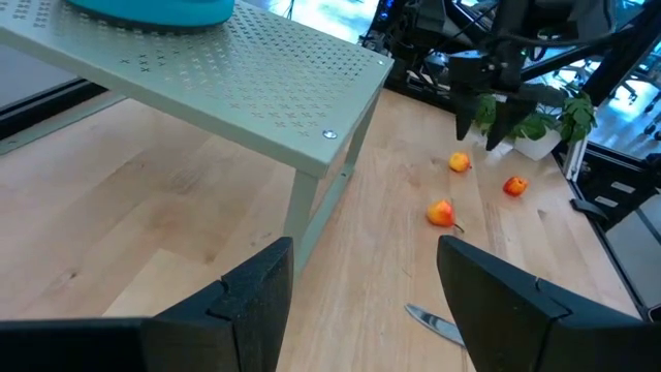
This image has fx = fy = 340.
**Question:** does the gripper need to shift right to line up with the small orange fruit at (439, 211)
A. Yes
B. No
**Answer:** A

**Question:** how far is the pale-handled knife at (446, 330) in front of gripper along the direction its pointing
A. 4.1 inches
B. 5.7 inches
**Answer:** B

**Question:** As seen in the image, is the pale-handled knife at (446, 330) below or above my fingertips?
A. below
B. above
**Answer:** A

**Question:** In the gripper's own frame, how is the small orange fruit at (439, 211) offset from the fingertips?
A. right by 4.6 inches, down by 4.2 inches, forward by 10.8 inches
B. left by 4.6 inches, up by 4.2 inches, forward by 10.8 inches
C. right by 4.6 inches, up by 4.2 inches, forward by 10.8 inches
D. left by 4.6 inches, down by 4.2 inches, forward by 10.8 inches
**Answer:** A

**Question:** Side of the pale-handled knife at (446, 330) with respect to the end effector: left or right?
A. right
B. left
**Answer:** A

